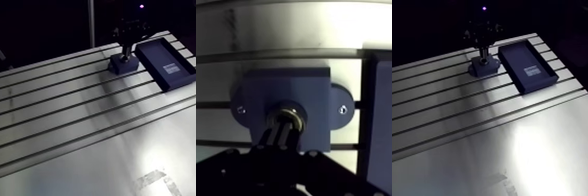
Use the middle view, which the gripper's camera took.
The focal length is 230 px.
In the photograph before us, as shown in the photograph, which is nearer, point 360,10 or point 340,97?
point 360,10

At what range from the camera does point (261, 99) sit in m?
0.195

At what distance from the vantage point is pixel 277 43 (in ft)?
0.648

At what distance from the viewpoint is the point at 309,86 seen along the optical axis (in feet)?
0.606

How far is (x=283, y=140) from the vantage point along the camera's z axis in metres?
0.150

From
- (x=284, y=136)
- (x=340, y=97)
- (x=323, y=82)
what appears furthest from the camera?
(x=340, y=97)

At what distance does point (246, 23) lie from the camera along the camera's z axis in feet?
0.635

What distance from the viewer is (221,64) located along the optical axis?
0.699 feet

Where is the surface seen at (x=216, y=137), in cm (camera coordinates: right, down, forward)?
(-9.0, 4.4, 25.3)

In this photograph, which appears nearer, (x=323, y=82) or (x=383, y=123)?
(x=323, y=82)

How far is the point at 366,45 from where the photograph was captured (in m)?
0.187

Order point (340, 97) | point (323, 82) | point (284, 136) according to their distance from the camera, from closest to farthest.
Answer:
point (284, 136) → point (323, 82) → point (340, 97)

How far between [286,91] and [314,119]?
0.112 ft

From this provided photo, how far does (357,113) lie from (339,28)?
0.083 m

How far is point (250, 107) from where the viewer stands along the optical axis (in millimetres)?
200

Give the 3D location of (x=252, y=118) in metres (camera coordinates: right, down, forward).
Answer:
(-0.037, 0.018, 0.204)

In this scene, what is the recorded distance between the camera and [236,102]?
0.218 meters

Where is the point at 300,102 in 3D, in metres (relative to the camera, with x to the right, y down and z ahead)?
(0.006, 0.004, 0.192)

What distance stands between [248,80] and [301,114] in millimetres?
52

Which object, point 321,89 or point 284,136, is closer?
point 284,136

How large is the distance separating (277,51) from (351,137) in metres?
0.113

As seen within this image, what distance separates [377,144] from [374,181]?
0.183 ft
